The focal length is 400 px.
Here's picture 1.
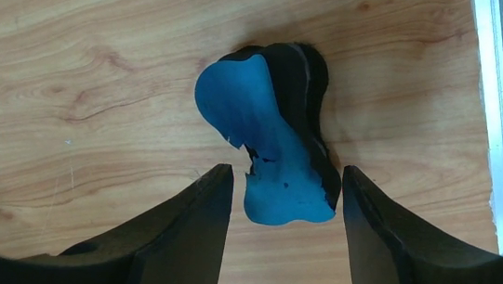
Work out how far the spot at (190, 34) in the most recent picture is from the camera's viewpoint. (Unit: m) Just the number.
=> 0.155
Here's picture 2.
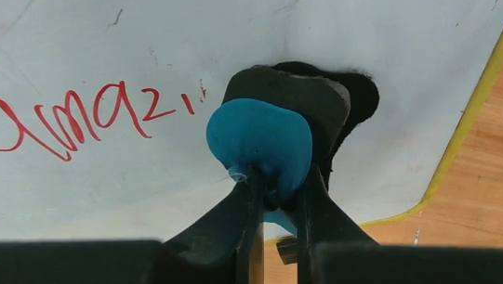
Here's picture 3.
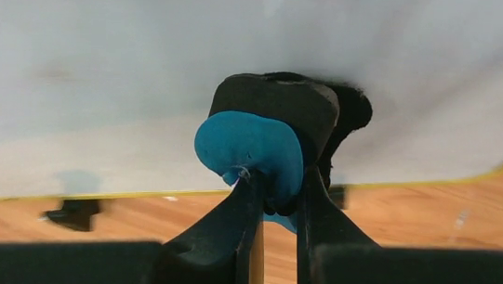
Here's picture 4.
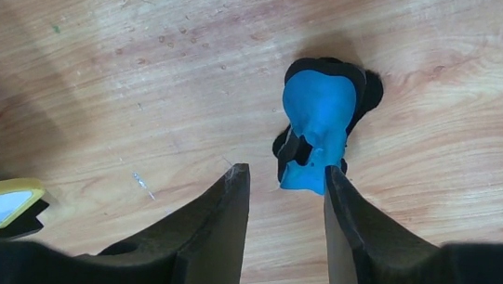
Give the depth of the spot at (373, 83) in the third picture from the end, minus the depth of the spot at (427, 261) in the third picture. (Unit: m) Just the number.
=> 0.086
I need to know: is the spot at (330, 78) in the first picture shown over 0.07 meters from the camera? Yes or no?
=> yes
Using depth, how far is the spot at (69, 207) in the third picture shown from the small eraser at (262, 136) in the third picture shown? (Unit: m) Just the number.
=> 0.187
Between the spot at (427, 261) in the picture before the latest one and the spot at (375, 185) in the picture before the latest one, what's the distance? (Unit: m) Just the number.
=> 0.216
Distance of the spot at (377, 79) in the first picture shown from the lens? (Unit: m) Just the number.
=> 0.140
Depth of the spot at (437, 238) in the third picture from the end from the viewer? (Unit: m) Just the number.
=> 0.270
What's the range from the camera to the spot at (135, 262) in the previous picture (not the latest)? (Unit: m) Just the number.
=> 0.039
